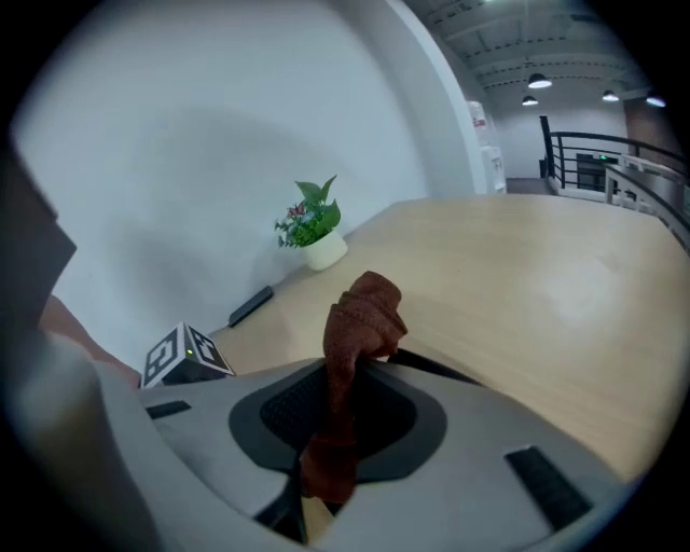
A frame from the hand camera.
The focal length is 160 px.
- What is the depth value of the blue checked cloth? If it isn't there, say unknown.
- unknown
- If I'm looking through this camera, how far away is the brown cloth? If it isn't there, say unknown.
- 97 mm
